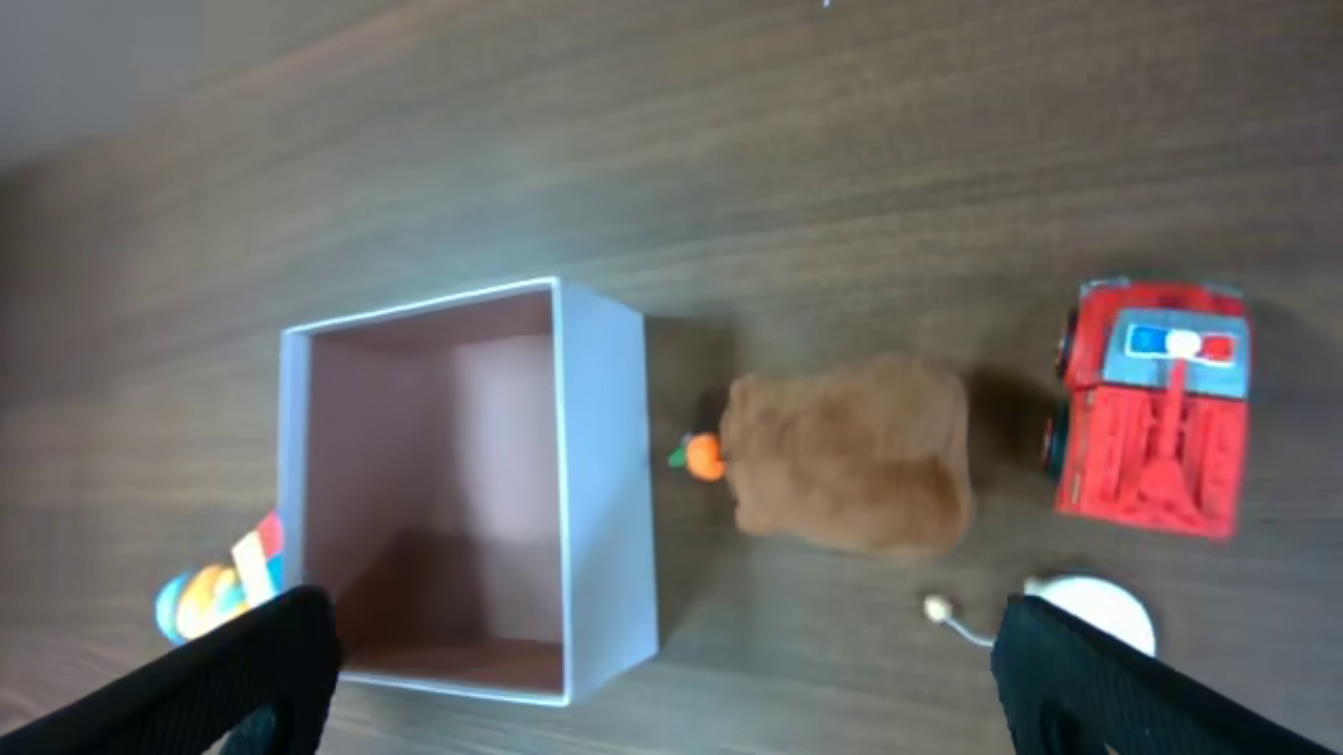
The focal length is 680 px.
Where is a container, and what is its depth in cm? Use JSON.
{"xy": [469, 495], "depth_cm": 43.9}
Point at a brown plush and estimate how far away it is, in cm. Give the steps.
Pixel: (846, 437)
Endpoints: (840, 371), (851, 551)
Size in pixels = sqrt((851 - 840)**2 + (551 - 371)**2) = 180 px
Physical size ~ 7.3 cm
Depth = focal length * physical size / size in pixels = 680 * 7.3 / 180 = 27.6 cm
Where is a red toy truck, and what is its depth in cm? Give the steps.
Pixel: (1144, 433)
Endpoints: (1135, 525), (1165, 284)
Size in pixels = sqrt((1165 - 1135)**2 + (525 - 284)**2) = 243 px
Physical size ~ 9.0 cm
Depth = focal length * physical size / size in pixels = 680 * 9.0 / 243 = 25.2 cm
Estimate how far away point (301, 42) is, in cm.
56.5
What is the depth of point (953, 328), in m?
0.331
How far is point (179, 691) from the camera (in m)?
0.065
